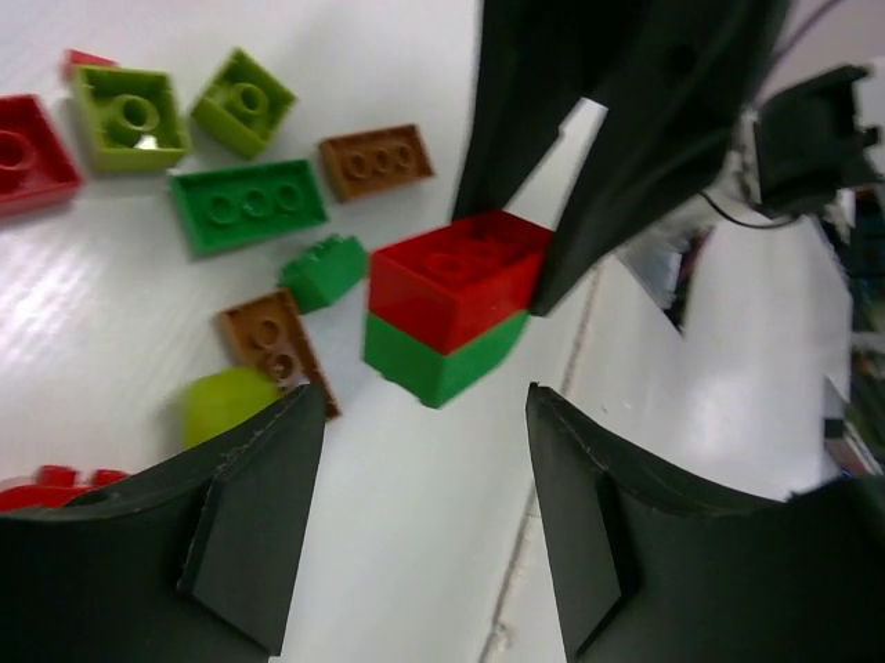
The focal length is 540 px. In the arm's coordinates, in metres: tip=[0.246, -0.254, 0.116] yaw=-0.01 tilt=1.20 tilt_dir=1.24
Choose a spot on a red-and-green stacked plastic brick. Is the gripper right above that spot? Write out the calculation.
Red-and-green stacked plastic brick: pixel (450, 325)
Spot straight below the gripper: (400, 402)
Error right in the picture ~ -0.001 m
Error up in the picture ~ 0.019 m
Picture right, in the arm's axes = (cos(yaw), sin(yaw)) = (cos(-0.01), sin(-0.01)) = (1.000, -0.010)
Picture up, in the arm's axes = (-sin(yaw), cos(yaw)) = (0.010, 1.000)
Move = error right * picture right + error up * picture up = -0.001 * (1.000, -0.010) + 0.019 * (0.010, 1.000) = (-0.001, 0.019) m
Target = tip + move = (0.246, -0.254) + (-0.001, 0.019) = (0.245, -0.235) m
Distance to move = sqrt((-0.001)**2 + 0.019**2) = 0.019 m
Lined up (within 0.02 m)? 0.019 < 0.02, so yes
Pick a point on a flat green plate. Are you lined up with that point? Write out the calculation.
Flat green plate: pixel (250, 206)
Spot straight below the gripper: (400, 402)
Error right in the picture ~ -0.019 m
Error up in the picture ~ 0.093 m
Picture right, in the arm's axes = (cos(yaw), sin(yaw)) = (cos(-0.01), sin(-0.01)) = (1.000, -0.010)
Picture up, in the arm's axes = (-sin(yaw), cos(yaw)) = (0.010, 1.000)
Move = error right * picture right + error up * picture up = -0.019 * (1.000, -0.010) + 0.093 * (0.010, 1.000) = (-0.018, 0.093) m
Target = tip + move = (0.246, -0.254) + (-0.018, 0.093) = (0.228, -0.161) m
Distance to move = sqrt((-0.018)**2 + 0.093**2) = 0.095 m
Lined up (within 0.02 m)? 0.095 >= 0.02, so no
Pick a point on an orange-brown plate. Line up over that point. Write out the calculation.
Orange-brown plate: pixel (376, 158)
Spot straight below the gripper: (400, 402)
Error right in the picture ~ 0.047 m, ignoring height (the point only appears left of the landing spot because of the viewpoint)
Error up in the picture ~ 0.140 m
Picture right, in the arm's axes = (cos(yaw), sin(yaw)) = (cos(-0.01), sin(-0.01)) = (1.000, -0.010)
Picture up, in the arm's axes = (-sin(yaw), cos(yaw)) = (0.010, 1.000)
Move = error right * picture right + error up * picture up = 0.047 * (1.000, -0.010) + 0.140 * (0.010, 1.000) = (0.048, 0.140) m
Target = tip + move = (0.246, -0.254) + (0.048, 0.140) = (0.294, -0.114) m
Distance to move = sqrt(0.048**2 + 0.140**2) = 0.148 m
Lined up already (within 0.02 m)? 0.148 >= 0.02, so no
